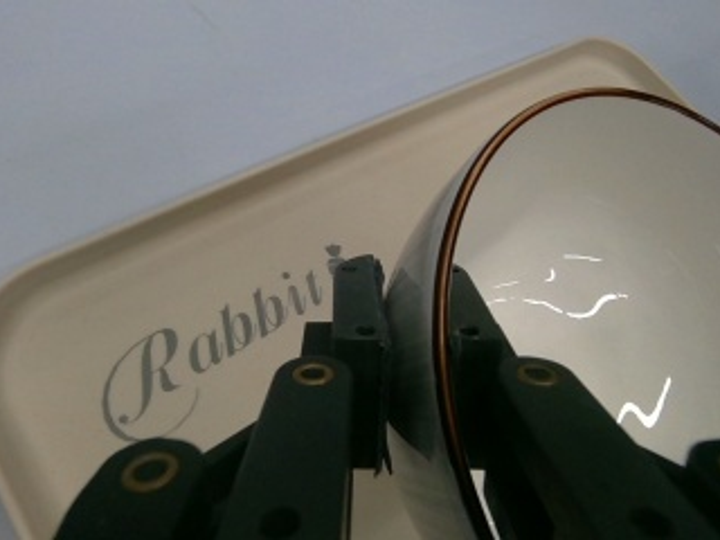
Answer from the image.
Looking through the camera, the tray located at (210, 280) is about 17.8 centimeters away.
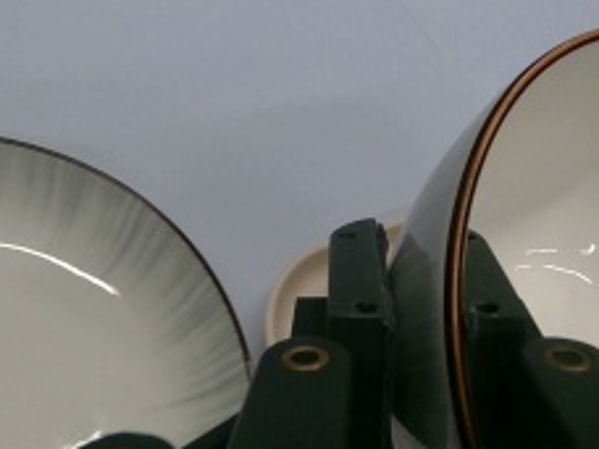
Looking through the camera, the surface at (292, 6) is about 28.7 centimeters away.
